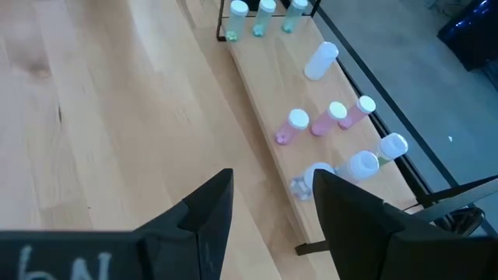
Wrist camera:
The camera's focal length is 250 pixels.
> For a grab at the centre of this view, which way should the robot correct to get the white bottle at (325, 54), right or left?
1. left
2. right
2
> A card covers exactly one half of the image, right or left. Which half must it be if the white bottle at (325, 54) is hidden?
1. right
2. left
1
